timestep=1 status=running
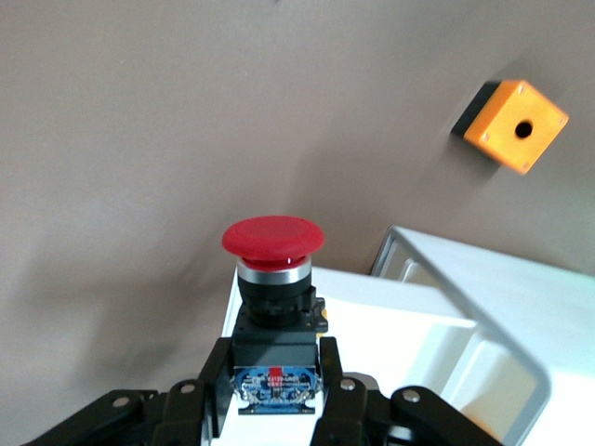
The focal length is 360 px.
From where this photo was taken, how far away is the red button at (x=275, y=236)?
14.0 cm.
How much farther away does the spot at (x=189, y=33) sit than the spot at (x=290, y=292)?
23.4 cm.
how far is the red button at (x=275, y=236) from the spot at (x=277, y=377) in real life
5.7 cm.
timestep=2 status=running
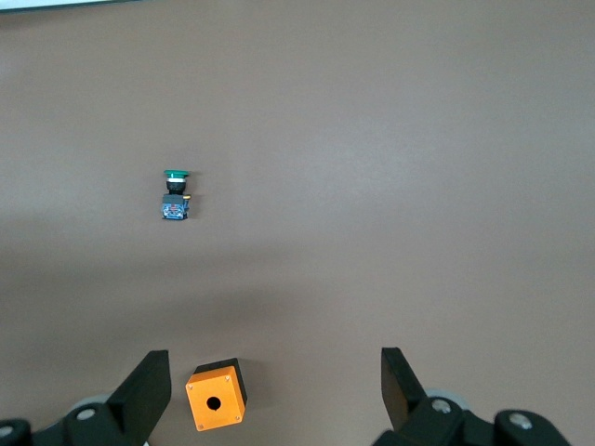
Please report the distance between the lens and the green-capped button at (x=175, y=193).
57.2 cm.
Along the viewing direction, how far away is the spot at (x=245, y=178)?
59.0 cm.
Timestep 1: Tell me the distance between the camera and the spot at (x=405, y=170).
46.1 cm.
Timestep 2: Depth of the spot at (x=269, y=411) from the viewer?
61.9 cm.
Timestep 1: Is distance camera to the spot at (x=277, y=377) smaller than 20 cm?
Yep.
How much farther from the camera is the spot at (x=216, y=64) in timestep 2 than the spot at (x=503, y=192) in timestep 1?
8.7 cm.
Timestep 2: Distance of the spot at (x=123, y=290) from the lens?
60.3 cm.
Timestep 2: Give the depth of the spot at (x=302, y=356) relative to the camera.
61.2 cm.
